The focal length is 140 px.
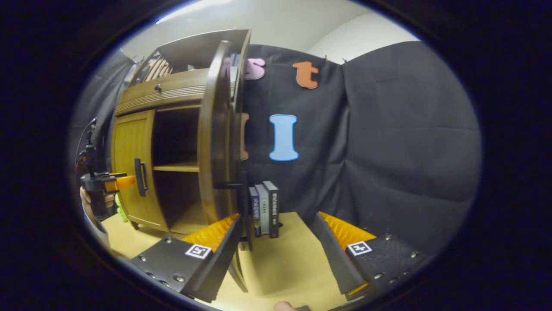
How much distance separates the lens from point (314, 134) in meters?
0.955

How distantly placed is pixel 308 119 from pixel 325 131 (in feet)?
0.516

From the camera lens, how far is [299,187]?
0.983 meters

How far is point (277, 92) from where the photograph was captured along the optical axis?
0.890 m

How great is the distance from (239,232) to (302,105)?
3.227 feet

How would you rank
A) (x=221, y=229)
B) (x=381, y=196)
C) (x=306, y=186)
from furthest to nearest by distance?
(x=306, y=186) > (x=381, y=196) > (x=221, y=229)

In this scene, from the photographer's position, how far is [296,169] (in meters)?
0.968

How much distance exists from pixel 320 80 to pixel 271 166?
0.894 meters

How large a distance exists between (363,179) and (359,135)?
371mm

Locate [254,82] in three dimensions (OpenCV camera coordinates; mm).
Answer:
(-158, -617, 838)

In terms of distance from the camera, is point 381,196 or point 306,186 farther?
point 306,186

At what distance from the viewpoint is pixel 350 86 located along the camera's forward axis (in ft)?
2.995

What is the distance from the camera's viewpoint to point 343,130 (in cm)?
99.3

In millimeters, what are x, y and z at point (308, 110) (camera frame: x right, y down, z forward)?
(236, -403, 940)

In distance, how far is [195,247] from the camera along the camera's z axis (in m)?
0.063

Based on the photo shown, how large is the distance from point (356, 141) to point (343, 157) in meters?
0.187

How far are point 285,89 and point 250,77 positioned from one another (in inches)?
11.00

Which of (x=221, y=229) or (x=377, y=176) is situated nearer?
(x=221, y=229)

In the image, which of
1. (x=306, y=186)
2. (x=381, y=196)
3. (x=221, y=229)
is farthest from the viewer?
(x=306, y=186)

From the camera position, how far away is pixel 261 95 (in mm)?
865

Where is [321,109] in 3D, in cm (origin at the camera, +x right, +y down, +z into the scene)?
(33.6, -42.4, 95.3)

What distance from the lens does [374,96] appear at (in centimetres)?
74.4
